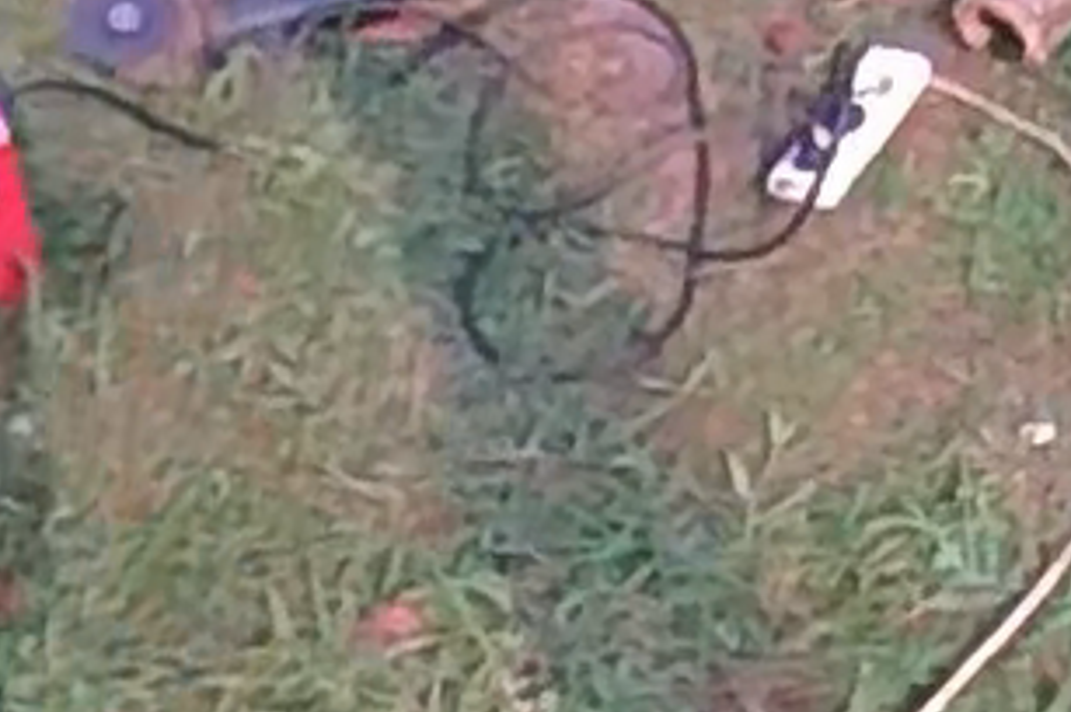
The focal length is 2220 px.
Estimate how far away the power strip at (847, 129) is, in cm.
183.6
